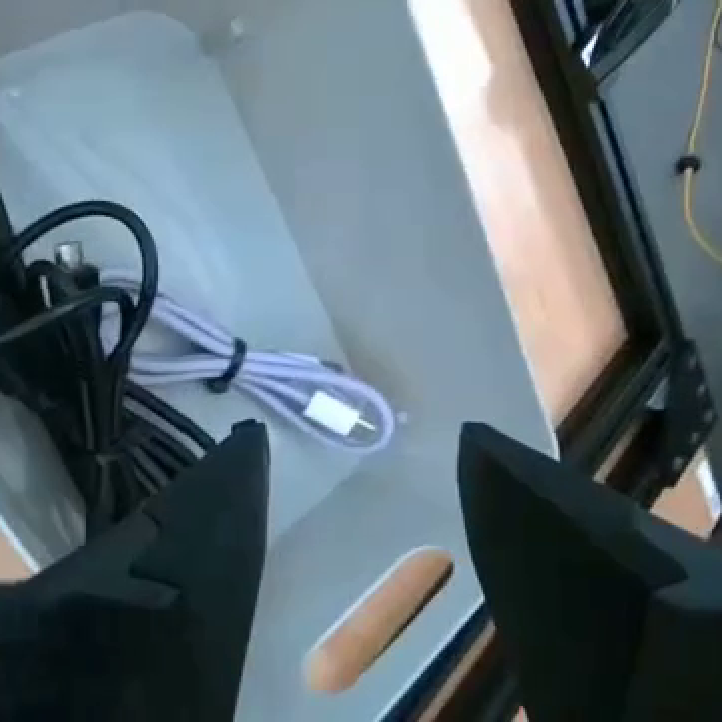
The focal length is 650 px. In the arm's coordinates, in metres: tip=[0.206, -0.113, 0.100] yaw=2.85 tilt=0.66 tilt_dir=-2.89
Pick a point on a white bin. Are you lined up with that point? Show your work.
White bin: pixel (235, 113)
Where the gripper would land if lowered straight down: (148, 410)
Error right in the image ~ 0.031 m
Error up in the image ~ 0.093 m
Image right, in the arm's axes = (cos(yaw), sin(yaw)) = (cos(2.85), sin(2.85)) = (-0.958, 0.287)
Image up, in the arm's axes = (-sin(yaw), cos(yaw)) = (-0.287, -0.958)
Move = error right * image right + error up * image up = 0.031 * (-0.958, 0.287) + 0.093 * (-0.287, -0.958) = (-0.056, -0.080) m
Goal = tip + move = (0.206, -0.113) + (-0.056, -0.080) = (0.150, -0.193) m
Length of the move = sqrt((-0.056)**2 + (-0.080)**2) = 0.098 m
Lined up (within 0.02 m)? 0.098 >= 0.02, so no
